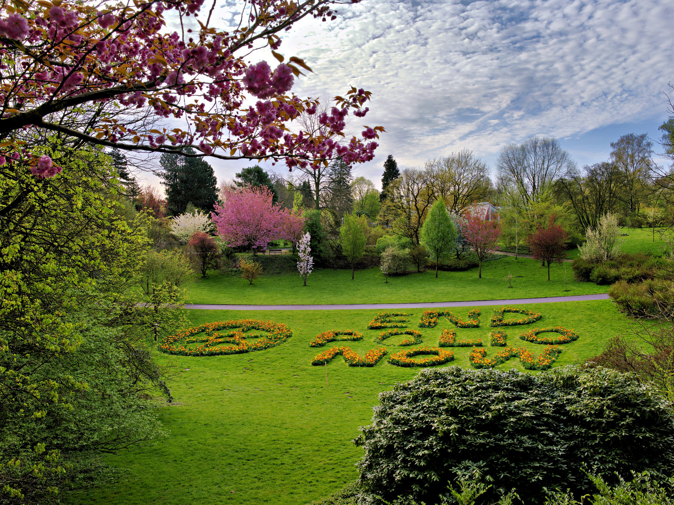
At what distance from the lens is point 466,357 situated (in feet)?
42.2

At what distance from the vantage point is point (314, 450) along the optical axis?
24.9 feet

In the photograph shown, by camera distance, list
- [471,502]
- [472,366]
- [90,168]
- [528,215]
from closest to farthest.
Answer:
[471,502], [90,168], [472,366], [528,215]

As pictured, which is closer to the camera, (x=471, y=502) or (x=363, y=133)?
(x=471, y=502)

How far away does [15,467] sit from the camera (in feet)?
14.8

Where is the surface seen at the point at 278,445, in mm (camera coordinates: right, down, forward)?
(-1260, 4168, 7797)

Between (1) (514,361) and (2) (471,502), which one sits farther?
(1) (514,361)

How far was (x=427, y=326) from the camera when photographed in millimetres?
16435

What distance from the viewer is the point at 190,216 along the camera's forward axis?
33951mm

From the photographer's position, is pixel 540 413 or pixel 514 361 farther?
pixel 514 361

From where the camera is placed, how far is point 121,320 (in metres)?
8.59

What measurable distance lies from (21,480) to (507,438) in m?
5.94

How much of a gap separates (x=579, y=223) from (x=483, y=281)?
1740cm

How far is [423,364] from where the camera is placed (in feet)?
40.7

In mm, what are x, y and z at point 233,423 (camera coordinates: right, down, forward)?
(-2541, 4232, 8946)

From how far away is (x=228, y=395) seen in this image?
10.8m

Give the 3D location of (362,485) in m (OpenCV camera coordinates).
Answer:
(0.34, 3.07, 4.76)

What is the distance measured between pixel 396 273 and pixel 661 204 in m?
17.0

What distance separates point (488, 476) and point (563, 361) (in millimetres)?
10055

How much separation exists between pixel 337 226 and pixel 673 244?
28250 millimetres

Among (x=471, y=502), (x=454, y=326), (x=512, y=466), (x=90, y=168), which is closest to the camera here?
(x=471, y=502)

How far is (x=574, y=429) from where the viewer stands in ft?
13.5

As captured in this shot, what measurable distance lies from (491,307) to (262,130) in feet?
56.6
